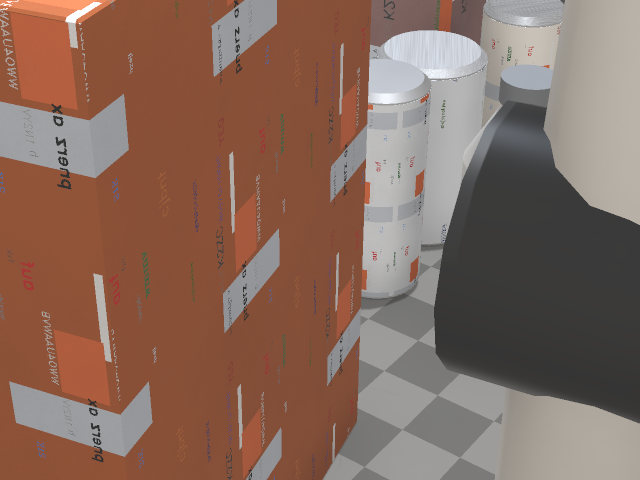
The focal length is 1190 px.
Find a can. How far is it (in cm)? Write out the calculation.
Pixel: (394, 177)
Opposite edges: (392, 297), (400, 61)
Size in the image = √((400 − 392)² + (297 − 61)²) = 236 px
Real size ≈ 13.8 cm
Depth = focal length × real size / size in the image = 1190 × 13.8 / 236 = 69.6 cm
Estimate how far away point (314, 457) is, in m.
0.56
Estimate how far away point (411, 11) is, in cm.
76.5
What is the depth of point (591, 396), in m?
0.37
